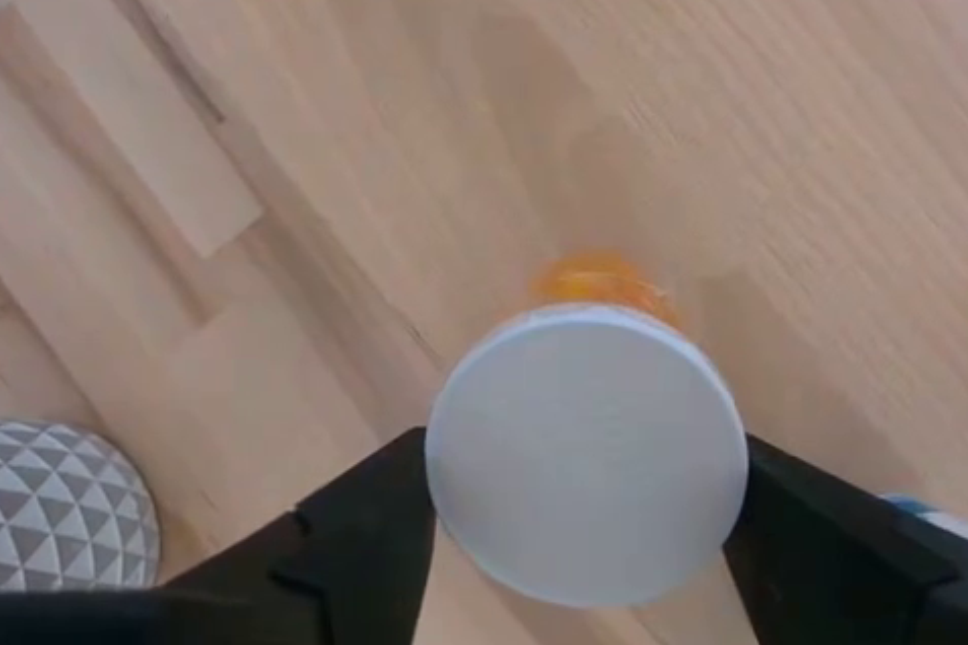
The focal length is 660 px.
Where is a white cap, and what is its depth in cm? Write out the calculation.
Position in the image: (585, 447)
Edges: (427, 455), (745, 455)
Size in pixels = 745 - 427 = 318 px
Real size ≈ 4.3 cm
Depth = focal length * real size / size in pixels = 660 * 4.3 / 318 = 8.9 cm
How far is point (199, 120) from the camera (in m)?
0.340
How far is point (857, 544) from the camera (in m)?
0.068
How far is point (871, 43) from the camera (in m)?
0.174
